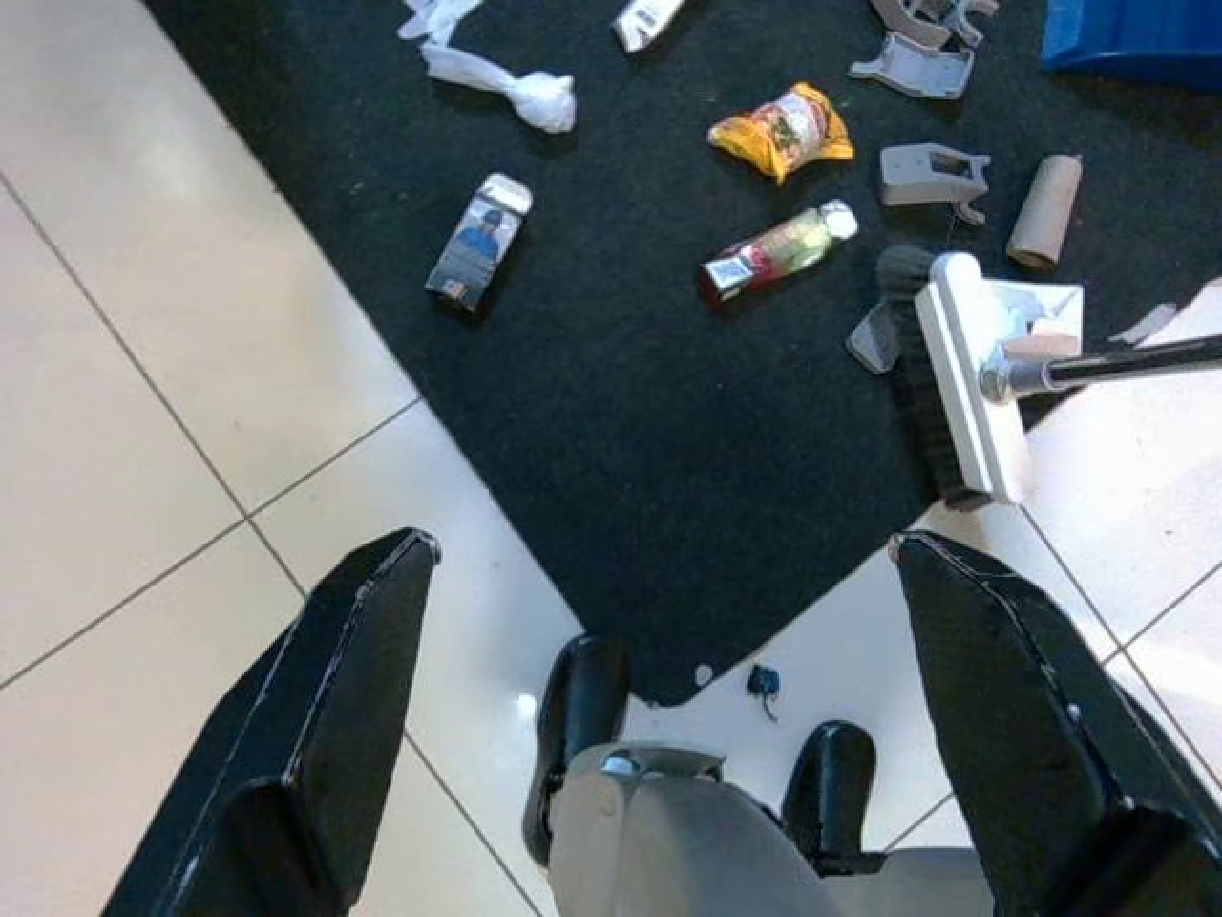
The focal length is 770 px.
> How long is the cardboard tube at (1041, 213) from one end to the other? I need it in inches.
Roughly 4.3 in.
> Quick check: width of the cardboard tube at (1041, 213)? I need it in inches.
Roughly 1.8 in.
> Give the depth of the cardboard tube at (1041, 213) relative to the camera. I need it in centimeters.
Roughly 73.3 cm.
